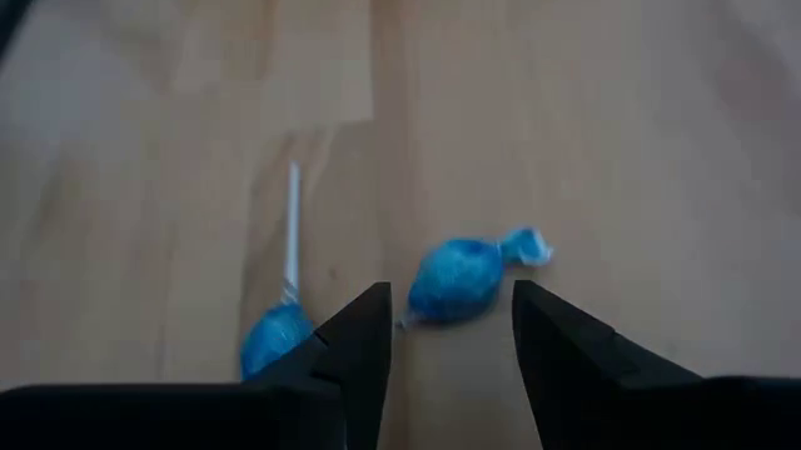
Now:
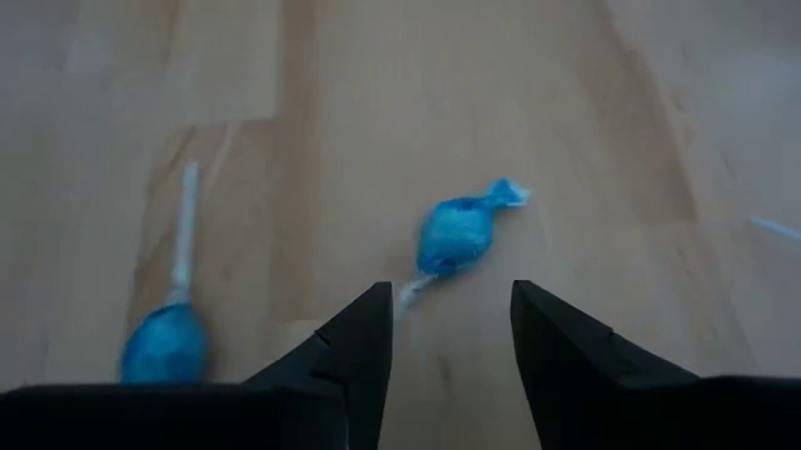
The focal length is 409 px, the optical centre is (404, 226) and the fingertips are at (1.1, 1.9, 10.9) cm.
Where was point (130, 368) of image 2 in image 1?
[251, 364]
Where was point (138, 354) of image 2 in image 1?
[259, 350]
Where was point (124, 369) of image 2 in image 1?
[244, 365]
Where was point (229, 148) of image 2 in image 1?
[328, 150]
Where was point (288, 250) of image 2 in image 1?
[396, 250]
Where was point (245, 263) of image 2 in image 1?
[354, 262]
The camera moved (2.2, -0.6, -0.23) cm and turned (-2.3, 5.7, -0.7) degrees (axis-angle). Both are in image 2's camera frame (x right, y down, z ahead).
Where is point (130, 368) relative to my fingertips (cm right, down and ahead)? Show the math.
Match in image 1: (251, 364)
Lens distortion: small
Without the rotation = (251, 364) rotated by (2.3, -5.7, 0.7) degrees = (203, 349)
Disparity in x = 203 - 130 = 73 px
Pixels from centre = 203 - 404 = -201 px
Depth = (focal length × move right - pixels from centre × move ahead) / disparity = (409 × 2.2 - (-201) × (-0.23)) / 73 = (899.8 - 46.23) / 73 = 853.57 / 73 = 11.7 cm
Right of the camera = (x - centre x) × depth / focal length = (130 - 404) × 11.7 / 409 = -7.8 cm
Down from the camera = (y - centre y) × depth / focal length = (368 - 226) × 11.7 / 409 = 4.1 cm
Offset = (right, down, depth) - fingertips = (-7.8, 4.1, 11.7) - (1.1, 1.9, 10.9) = (-8.9, 2.2, 0.8) cm
Between the fingers? no
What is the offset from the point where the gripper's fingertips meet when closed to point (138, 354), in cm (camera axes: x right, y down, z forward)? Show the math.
Match in image 1: (259, 350)
Lens distortion: small
Without the rotation = (259, 350) rotated by (2.3, -5.7, 0.7) degrees = (212, 335)
Disparity in x = 212 - 138 = 74 px
Pixels from centre = 212 - 404 = -192 px
Depth = (focal length × move right - pixels from centre × move ahead) / disparity = (409 × 2.2 - (-192) × (-0.23)) / 74 = (899.8 - 44.16) / 74 = 855.64 / 74 = 11.6 cm
Right of the camera = (x - centre x) × depth / focal length = (138 - 404) × 11.6 / 409 = -7.5 cm
Down from the camera = (y - centre y) × depth / focal length = (354 - 226) × 11.6 / 409 = 3.6 cm
Offset = (right, down, depth) - fingertips = (-7.5, 3.6, 11.6) - (1.1, 1.9, 10.9) = (-8.6, 1.7, 0.7) cm
Between the fingers? no
